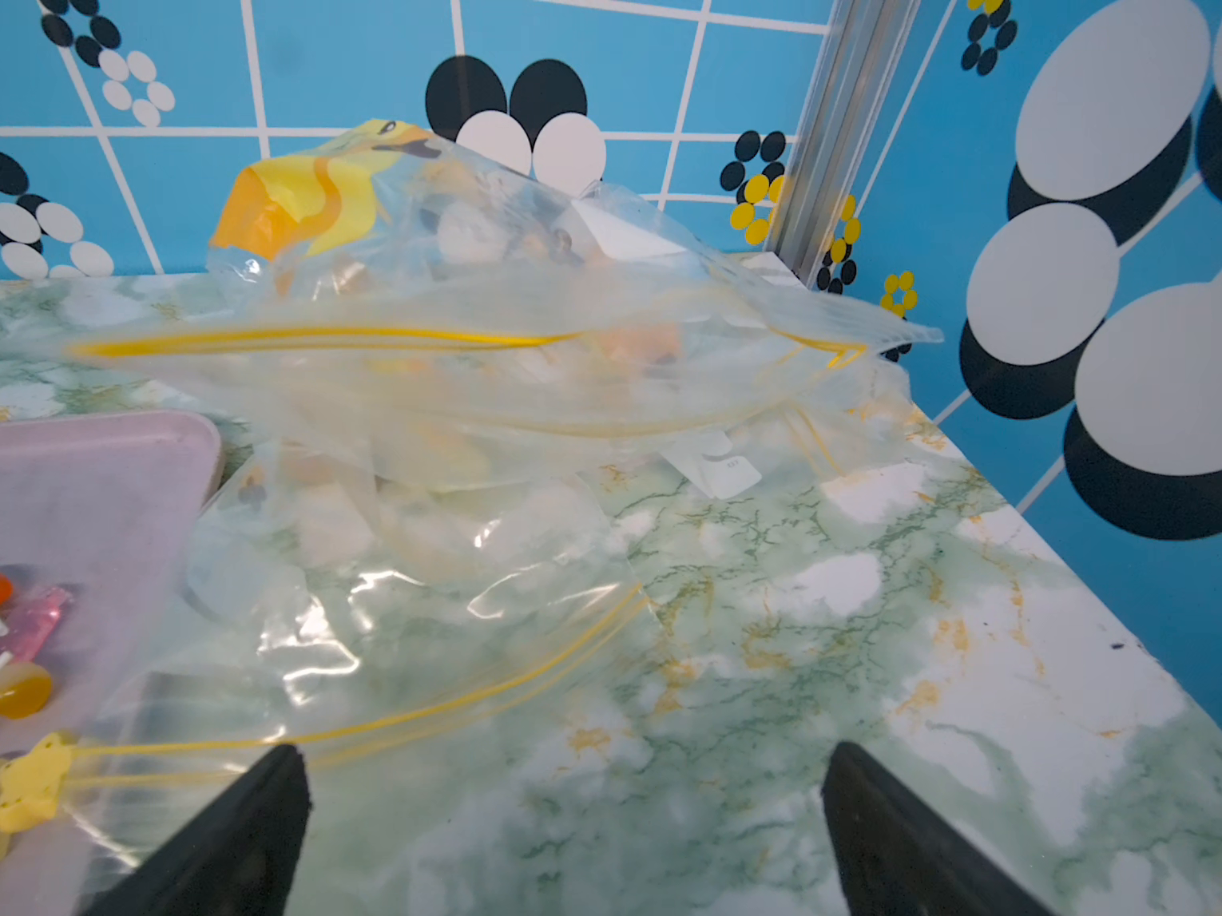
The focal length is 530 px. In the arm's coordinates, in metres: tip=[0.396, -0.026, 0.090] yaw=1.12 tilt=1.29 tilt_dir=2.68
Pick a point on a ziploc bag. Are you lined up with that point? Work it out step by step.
Ziploc bag: at (353, 636)
Going straight down, the gripper lands at: (535, 886)
Offset right in the image ≈ -0.068 m
Offset up in the image ≈ 0.066 m
Image right, in the arm's axes = (cos(yaw), sin(yaw)) = (cos(1.12), sin(1.12)) = (0.436, 0.900)
Image up, in the arm's axes = (-sin(yaw), cos(yaw)) = (-0.900, 0.436)
Move = offset right × image right + offset up × image up = -0.068 × (0.436, 0.900) + 0.066 × (-0.900, 0.436) = (-0.089, -0.032) m
Goal = tip + move = (0.396, -0.026) + (-0.089, -0.032) = (0.307, -0.058) m
Distance to move = √((-0.089)² + (-0.032)²) = 0.095 m
Lined up (within 0.02 m)? 0.095 ≥ 0.02, so no
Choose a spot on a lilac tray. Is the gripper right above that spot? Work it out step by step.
Lilac tray: at (65, 501)
Going straight down, the gripper lands at: (535, 886)
Offset right in the image ≈ -0.200 m
Offset up in the image ≈ 0.118 m
Image right, in the arm's axes = (cos(yaw), sin(yaw)) = (cos(1.12), sin(1.12)) = (0.436, 0.900)
Image up, in the arm's axes = (-sin(yaw), cos(yaw)) = (-0.900, 0.436)
Move = offset right × image right + offset up × image up = -0.200 × (0.436, 0.900) + 0.118 × (-0.900, 0.436) = (-0.193, -0.129) m
Goal = tip + move = (0.396, -0.026) + (-0.193, -0.129) = (0.203, -0.155) m
Distance to move = √((-0.193)² + (-0.129)²) = 0.232 m
Lined up (within 0.02 m)? 0.232 ≥ 0.02, so no
